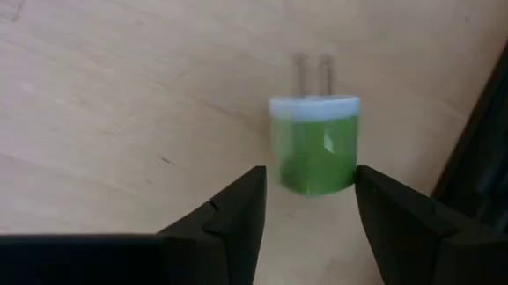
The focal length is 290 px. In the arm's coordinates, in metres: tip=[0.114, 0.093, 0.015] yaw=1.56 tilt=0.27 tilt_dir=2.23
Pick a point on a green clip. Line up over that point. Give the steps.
Green clip: at (314, 148)
Spot straight below the gripper: (310, 176)
Offset right in the image ≈ 0.000 m
Offset up in the image ≈ 0.012 m
Image right, in the arm's axes = (cos(yaw), sin(yaw)) = (cos(1.56), sin(1.56)) = (0.011, 1.000)
Image up, in the arm's axes = (-sin(yaw), cos(yaw)) = (-1.000, 0.011)
Move = offset right × image right + offset up × image up = 0.000 × (0.011, 1.000) + 0.012 × (-1.000, 0.011) = (-0.012, 0.000) m
New position = tip + move = (0.114, 0.093) + (-0.012, 0.000) = (0.102, 0.093) m
Length of the move = √((-0.012)² + 0.000²) = 0.012 m
Lined up before the move (within 0.02 m)? 0.012 < 0.02, so yes
